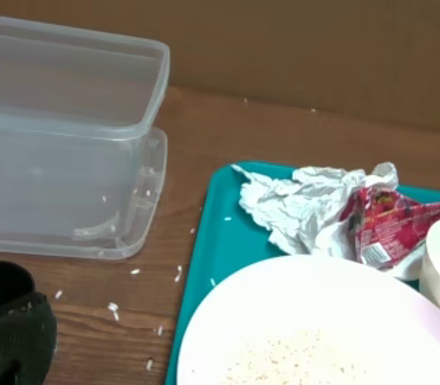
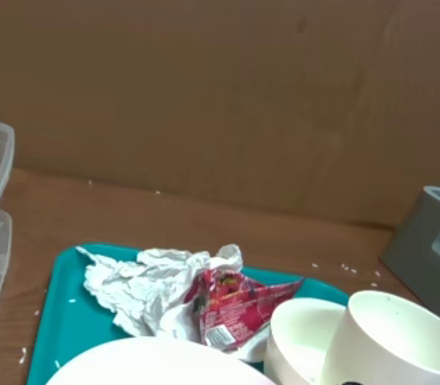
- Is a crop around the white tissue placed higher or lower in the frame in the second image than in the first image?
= lower
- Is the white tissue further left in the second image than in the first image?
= yes
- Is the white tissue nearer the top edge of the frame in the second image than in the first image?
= no
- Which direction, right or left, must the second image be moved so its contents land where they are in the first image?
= right
